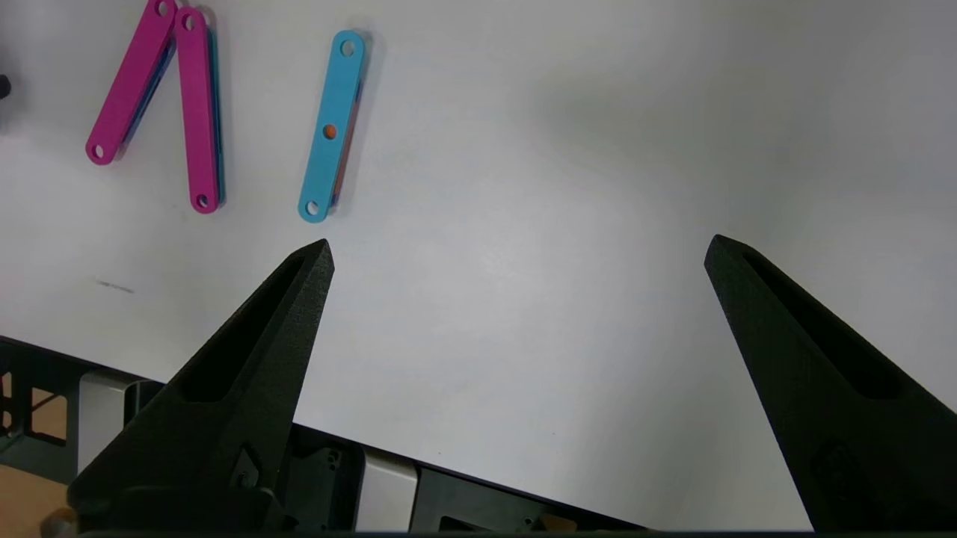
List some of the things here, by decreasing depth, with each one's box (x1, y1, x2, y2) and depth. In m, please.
1. magenta plastic strip: [86, 0, 178, 165], 0.311 m
2. magenta plastic strip: [175, 7, 220, 214], 0.309 m
3. blue plastic strip: [298, 31, 366, 223], 0.294 m

